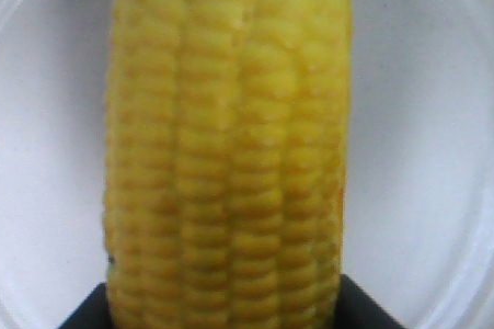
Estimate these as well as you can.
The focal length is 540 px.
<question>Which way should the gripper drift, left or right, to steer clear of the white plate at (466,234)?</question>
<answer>Left.</answer>
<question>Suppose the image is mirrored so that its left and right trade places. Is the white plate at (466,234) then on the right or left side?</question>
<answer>Left.</answer>
